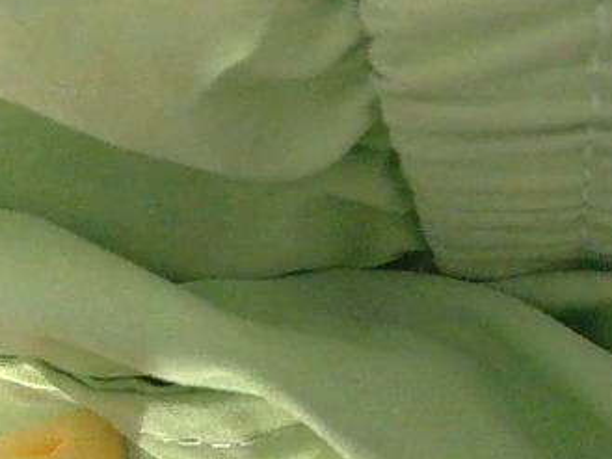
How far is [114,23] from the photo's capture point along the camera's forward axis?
69mm

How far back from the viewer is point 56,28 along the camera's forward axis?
6.9 centimetres

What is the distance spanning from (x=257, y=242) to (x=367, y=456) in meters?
0.026

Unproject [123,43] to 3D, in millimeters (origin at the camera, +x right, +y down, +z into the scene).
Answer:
(-18, -18, 69)

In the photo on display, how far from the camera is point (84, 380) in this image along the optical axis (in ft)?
0.273

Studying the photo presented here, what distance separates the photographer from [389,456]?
66mm

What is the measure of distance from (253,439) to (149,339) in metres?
0.021

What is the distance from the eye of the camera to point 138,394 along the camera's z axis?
0.083 m

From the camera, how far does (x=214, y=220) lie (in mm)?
80

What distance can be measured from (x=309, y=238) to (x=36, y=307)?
0.030m

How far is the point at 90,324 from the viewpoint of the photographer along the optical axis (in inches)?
2.87

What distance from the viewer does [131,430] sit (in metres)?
0.085

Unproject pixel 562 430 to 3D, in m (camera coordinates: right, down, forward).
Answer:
(0.024, 0.019, 0.070)

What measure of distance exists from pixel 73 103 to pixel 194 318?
2.4cm

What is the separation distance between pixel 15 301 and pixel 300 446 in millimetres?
35

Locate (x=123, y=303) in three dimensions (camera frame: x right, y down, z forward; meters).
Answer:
(-0.018, 0.007, 0.073)

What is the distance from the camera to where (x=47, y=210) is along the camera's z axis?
80 mm

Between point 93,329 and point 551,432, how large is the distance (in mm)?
45
